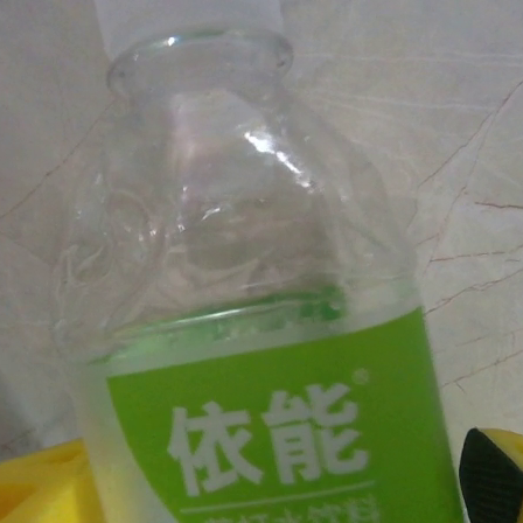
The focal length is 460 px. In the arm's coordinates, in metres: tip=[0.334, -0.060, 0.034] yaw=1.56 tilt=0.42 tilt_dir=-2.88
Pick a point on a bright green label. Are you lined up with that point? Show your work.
Bright green label: at (301, 452)
Spot straight below the gripper: (297, 454)
Error right in the image ≈ 0.005 m
Error up in the image ≈ 0.015 m
Image right, in the arm's axes = (cos(yaw), sin(yaw)) = (cos(1.56), sin(1.56)) = (0.011, 1.000)
Image up, in the arm's axes = (-sin(yaw), cos(yaw)) = (-1.000, 0.011)
Move = error right × image right + error up × image up = 0.005 × (0.011, 1.000) + 0.015 × (-1.000, 0.011) = (-0.015, 0.005) m
Target = tip + move = (0.334, -0.060) + (-0.015, 0.005) = (0.319, -0.055) m
Length of the move = √((-0.015)² + 0.005²) = 0.016 m
Lined up (within 0.02 m)? 0.016 < 0.02, so yes
